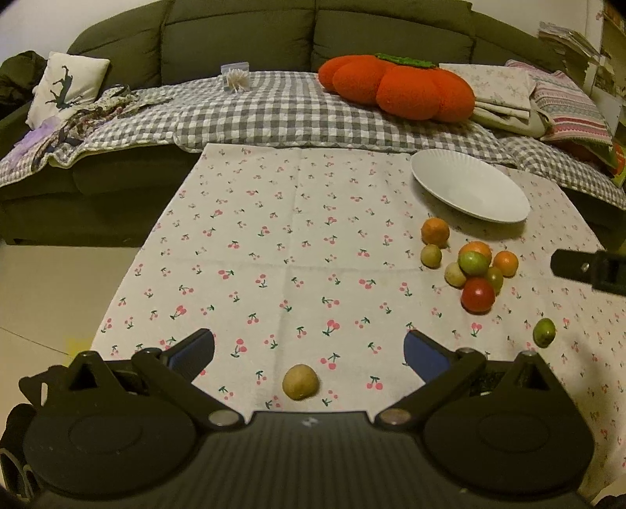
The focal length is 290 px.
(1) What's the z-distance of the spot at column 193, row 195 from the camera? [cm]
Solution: 40.8 centimeters
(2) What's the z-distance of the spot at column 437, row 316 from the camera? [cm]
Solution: 27.3 centimeters
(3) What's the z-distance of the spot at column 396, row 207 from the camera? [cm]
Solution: 39.0 centimeters
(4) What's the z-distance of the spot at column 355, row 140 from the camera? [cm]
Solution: 50.5 centimeters
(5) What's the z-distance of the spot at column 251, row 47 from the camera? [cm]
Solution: 79.2 centimeters
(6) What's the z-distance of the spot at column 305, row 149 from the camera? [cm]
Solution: 51.0 centimeters
